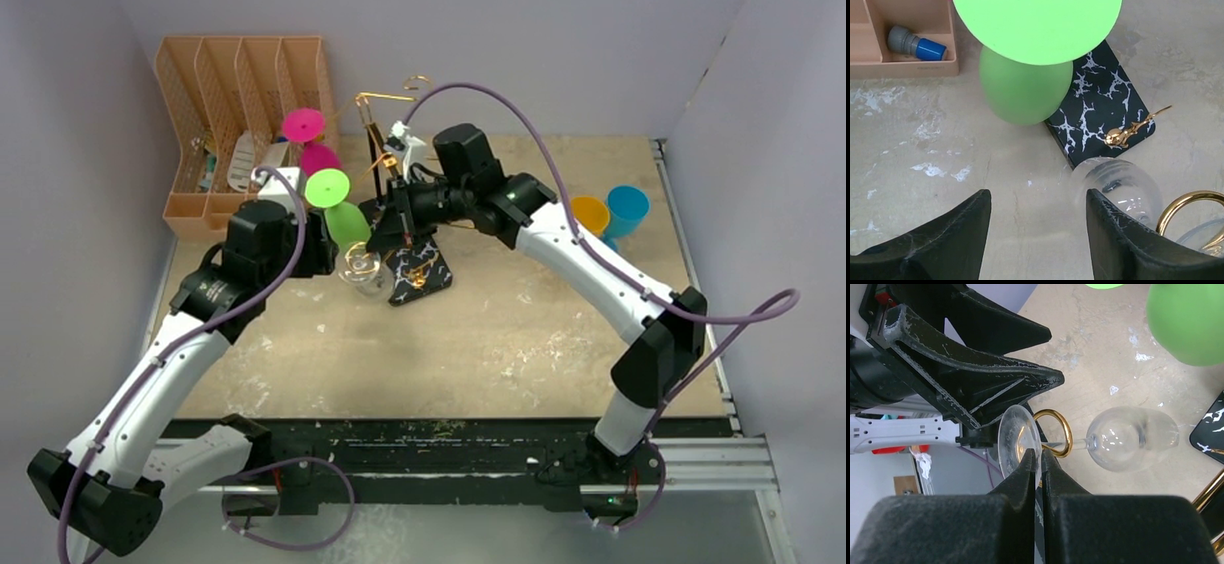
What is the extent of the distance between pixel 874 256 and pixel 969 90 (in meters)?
0.345

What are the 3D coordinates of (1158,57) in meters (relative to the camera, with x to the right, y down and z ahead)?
(0.198, -0.133, 0.458)

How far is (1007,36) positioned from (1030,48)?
0.033 feet

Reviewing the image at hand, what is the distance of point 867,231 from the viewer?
1.123ft

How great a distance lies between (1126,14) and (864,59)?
383 millimetres

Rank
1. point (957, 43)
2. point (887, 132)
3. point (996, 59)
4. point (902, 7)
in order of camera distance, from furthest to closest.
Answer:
point (957, 43) > point (887, 132) > point (902, 7) > point (996, 59)

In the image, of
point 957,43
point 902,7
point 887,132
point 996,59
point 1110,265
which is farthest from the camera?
point 957,43

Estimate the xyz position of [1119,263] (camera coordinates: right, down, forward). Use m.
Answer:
(0.023, 0.035, 0.078)

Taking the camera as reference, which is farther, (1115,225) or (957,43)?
(957,43)

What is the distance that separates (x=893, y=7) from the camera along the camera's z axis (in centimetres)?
33.8

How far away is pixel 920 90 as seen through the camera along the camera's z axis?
15.12 inches

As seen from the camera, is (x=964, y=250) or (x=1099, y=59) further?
(x=1099, y=59)

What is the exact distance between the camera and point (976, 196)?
0.131 m

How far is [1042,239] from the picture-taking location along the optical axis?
373 millimetres

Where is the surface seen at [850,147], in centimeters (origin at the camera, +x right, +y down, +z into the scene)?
(-22.5, 0.9, 35.7)

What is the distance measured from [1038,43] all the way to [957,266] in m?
0.089

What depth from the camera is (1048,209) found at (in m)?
0.382

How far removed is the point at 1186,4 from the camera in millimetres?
489

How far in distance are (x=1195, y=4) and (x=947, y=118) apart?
46.3 cm

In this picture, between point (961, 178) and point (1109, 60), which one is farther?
point (1109, 60)

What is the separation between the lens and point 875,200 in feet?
1.148

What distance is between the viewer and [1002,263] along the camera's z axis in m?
0.360

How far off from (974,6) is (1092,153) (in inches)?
11.62
